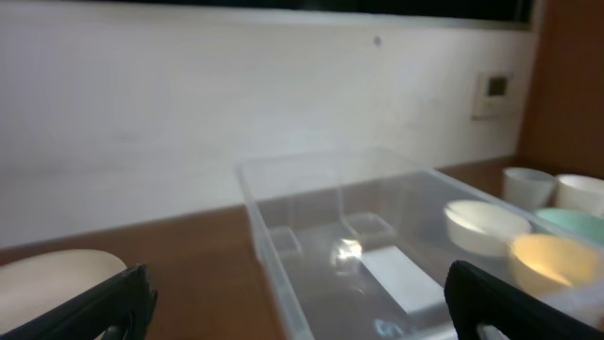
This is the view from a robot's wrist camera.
Does the container located at x=357, y=251 lie left or right of the jaws?
Right.
how far away is the container located at x=357, y=251 from the camera in this shot
Measure in centimeters.
Approximately 48.9 cm.
